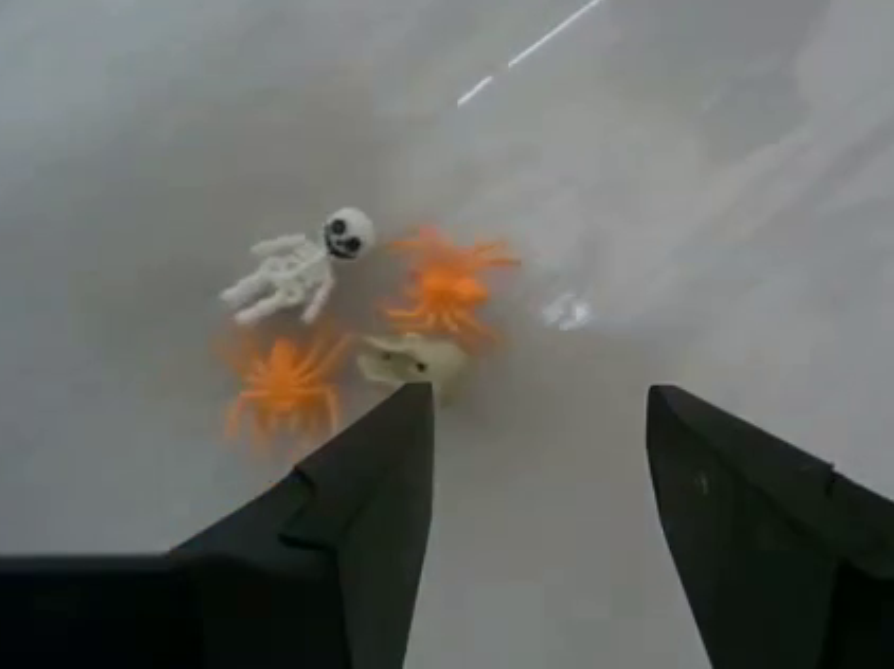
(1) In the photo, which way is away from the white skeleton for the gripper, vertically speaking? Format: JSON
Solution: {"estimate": "down"}
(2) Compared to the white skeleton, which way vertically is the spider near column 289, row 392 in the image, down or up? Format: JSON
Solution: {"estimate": "down"}
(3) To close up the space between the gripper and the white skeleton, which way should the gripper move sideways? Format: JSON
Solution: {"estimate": "left"}
